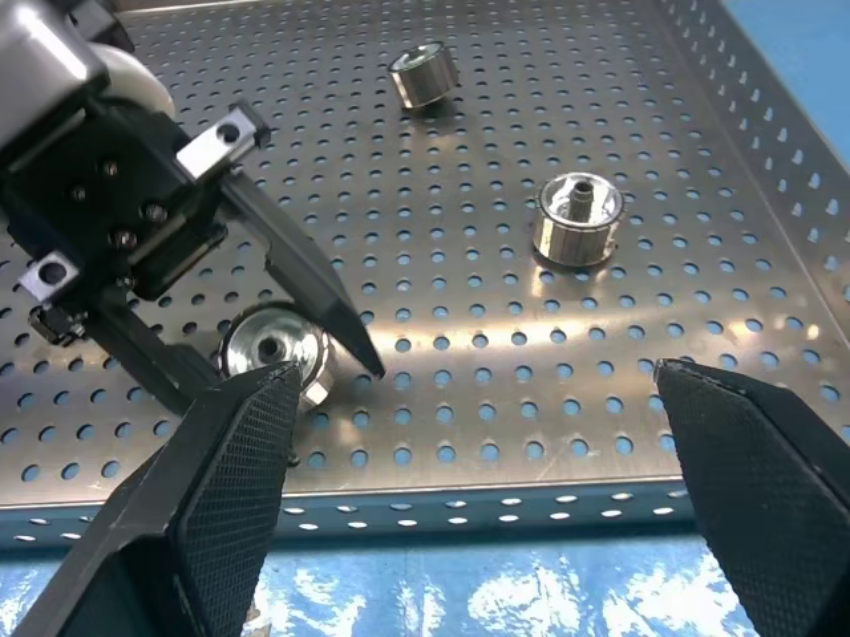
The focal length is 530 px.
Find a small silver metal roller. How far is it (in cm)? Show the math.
Location: (270, 332)
Endpoints: (230, 327), (334, 372)
Size in the image = sqrt((334 - 230)^2 + (372 - 327)^2) = 113 px
True size: about 4.1 cm
Distance from the camera = focal length * true size / size in the image = 530 * 4.1 / 113 = 19.2 cm
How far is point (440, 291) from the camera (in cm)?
23.9
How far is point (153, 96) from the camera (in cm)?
14.5
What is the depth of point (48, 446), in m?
0.209
